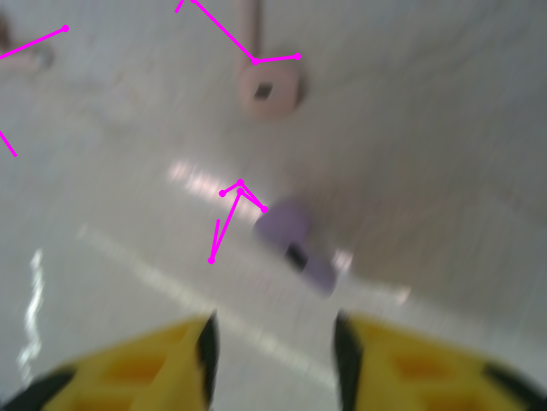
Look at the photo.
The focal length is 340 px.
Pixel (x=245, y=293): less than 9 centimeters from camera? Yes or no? No.
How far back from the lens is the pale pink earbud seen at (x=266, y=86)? 8.5 centimeters.
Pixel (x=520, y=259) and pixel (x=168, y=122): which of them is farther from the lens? Pixel (x=168, y=122).
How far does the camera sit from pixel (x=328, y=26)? 8.6 centimeters.
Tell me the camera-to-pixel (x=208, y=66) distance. 9.9 centimeters.
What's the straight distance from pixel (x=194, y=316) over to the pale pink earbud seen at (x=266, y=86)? 9.5 centimeters.
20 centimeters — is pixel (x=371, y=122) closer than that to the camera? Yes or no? Yes.
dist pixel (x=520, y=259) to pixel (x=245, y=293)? 8.5 centimeters.
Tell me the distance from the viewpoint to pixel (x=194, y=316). 13.5 centimeters.
